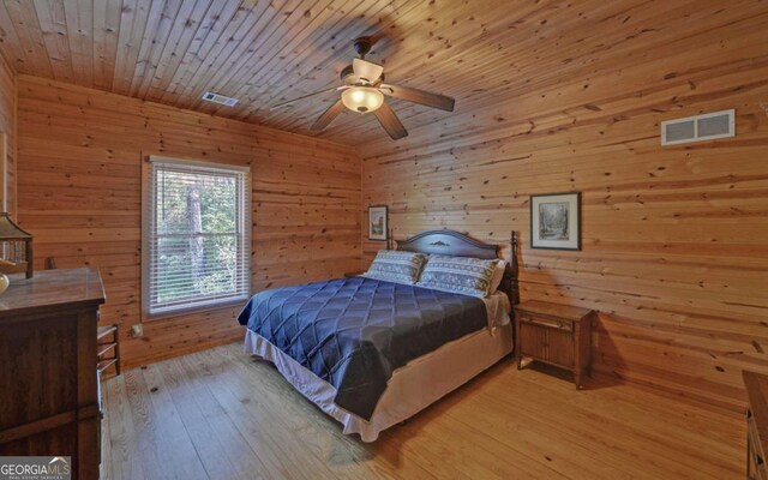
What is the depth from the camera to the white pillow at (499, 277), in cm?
341.1
